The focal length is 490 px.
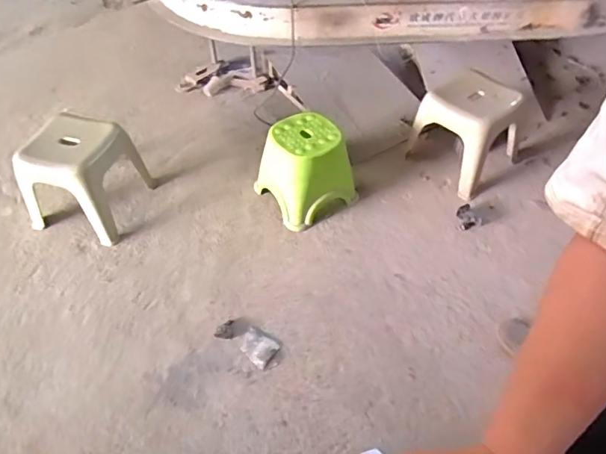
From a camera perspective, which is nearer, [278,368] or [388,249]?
[278,368]

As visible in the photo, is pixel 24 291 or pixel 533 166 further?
pixel 533 166

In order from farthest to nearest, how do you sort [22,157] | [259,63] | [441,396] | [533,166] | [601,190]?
[259,63], [533,166], [22,157], [441,396], [601,190]

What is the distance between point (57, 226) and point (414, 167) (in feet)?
4.450

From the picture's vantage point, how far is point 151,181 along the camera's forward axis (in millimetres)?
1896

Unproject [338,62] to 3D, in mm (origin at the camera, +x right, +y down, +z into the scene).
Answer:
(147, -690, 2068)

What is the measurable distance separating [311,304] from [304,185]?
395 millimetres

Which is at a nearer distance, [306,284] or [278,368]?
[278,368]

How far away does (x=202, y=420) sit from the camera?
1.308 m

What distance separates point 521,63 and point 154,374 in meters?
2.140

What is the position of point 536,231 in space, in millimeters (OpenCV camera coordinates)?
(805, 17, 1710)

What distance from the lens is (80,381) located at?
1350 mm

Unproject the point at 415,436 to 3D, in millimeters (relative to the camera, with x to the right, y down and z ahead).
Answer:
(288, 538, 1270)

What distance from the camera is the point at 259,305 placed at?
1.546 metres

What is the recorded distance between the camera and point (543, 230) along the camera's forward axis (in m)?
1.709

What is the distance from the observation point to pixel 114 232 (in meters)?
1.681

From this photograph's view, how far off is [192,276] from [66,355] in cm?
42.7

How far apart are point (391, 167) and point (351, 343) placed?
2.626ft

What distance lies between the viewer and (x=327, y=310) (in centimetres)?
153.9

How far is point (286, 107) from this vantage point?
7.018 ft

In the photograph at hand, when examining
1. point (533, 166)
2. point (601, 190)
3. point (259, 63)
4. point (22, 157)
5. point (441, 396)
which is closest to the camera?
point (601, 190)

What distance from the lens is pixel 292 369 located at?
1.392 meters

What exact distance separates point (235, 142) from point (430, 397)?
1.248m
